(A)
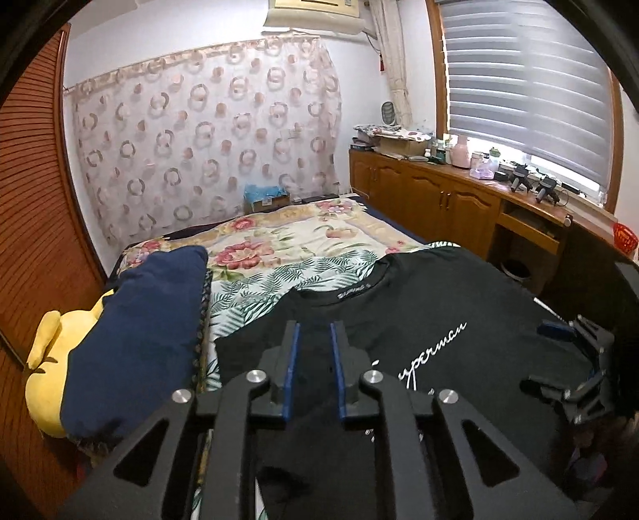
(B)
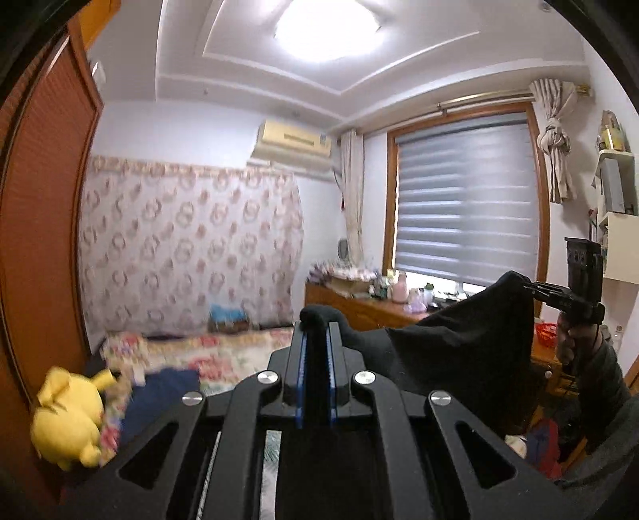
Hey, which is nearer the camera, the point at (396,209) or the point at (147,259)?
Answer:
The point at (147,259)
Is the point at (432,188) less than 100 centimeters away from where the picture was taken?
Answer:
Nope
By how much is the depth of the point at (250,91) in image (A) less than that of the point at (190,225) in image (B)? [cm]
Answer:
43 centimeters
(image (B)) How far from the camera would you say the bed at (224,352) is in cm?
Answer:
137 centimeters
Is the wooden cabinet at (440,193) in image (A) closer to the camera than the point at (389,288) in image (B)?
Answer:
Yep
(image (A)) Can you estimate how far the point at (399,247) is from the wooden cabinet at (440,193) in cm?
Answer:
69 centimeters
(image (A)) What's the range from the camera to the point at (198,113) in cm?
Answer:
143 centimeters
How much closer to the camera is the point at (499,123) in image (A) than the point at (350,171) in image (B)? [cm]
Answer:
128 centimeters
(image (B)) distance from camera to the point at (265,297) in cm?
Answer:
241 centimeters
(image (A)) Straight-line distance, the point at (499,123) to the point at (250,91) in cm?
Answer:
187 centimeters
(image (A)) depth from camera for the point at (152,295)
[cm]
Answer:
25 centimeters
